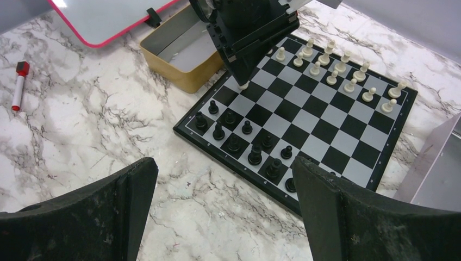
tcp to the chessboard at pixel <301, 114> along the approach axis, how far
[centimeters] 17.2 cm
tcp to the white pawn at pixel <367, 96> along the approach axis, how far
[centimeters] 19.9 cm
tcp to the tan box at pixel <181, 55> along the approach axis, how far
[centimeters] 31.5 cm
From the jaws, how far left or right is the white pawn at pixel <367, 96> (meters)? Right 0.220 m
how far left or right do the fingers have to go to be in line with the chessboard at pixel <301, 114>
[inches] Right 4.5 in
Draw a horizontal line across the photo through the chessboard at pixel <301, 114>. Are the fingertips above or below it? Below
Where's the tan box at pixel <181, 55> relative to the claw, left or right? Left
